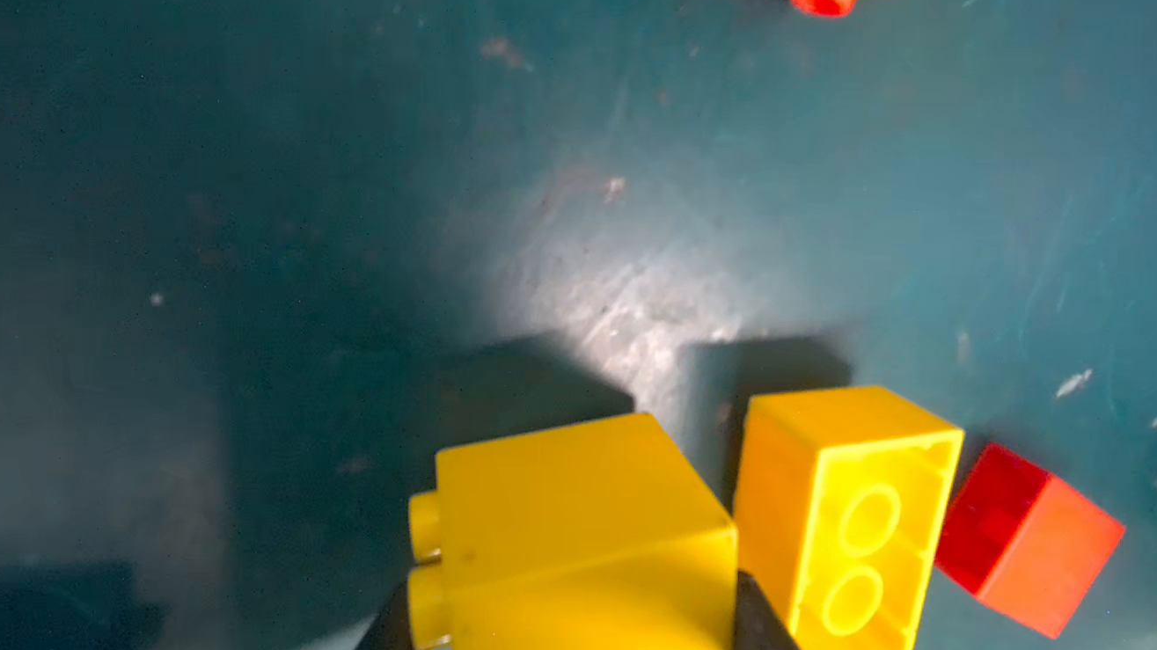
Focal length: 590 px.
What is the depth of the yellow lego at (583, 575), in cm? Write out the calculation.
Real size ≈ 4.3 cm
Opposite edges: (411, 575), (735, 575)
Size in the image = 735 − 411 = 324 px
Depth = focal length × real size / size in the image = 590 × 4.3 / 324 = 7.8 cm
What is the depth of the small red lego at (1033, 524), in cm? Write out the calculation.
Real size ≈ 3.2 cm
Opposite edges: (985, 603), (1062, 480)
Size in the image = √((1062 − 985)² + (603 − 480)²) = 145 px
Depth = focal length × real size / size in the image = 590 × 3.2 / 145 = 13.0 cm
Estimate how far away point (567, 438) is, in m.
0.10
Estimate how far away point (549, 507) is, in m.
0.08
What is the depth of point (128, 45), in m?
0.07
